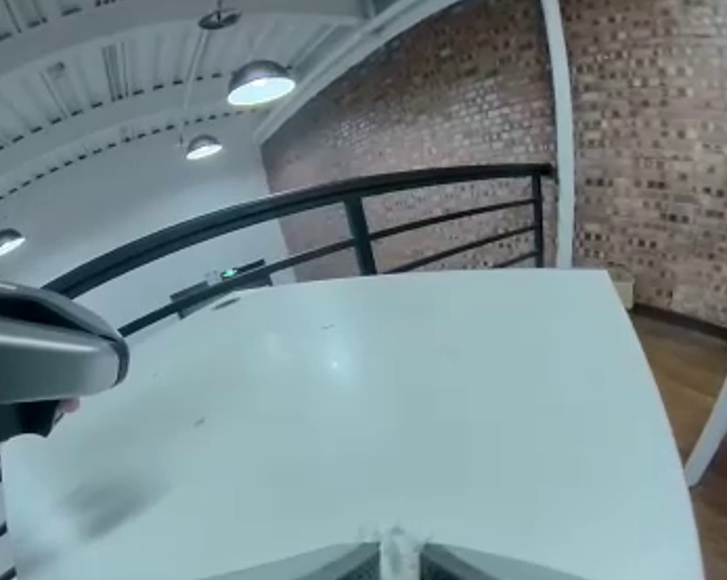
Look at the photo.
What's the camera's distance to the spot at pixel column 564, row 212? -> roughly 196 cm
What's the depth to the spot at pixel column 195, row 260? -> roughly 590 cm
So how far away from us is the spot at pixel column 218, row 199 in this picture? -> roughly 602 cm
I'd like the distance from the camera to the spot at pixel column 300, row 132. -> roughly 489 cm
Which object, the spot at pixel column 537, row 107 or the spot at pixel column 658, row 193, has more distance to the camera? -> the spot at pixel column 537, row 107
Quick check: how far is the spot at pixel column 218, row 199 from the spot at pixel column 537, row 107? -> roughly 553 cm
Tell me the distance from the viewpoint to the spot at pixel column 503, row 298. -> roughly 35 cm
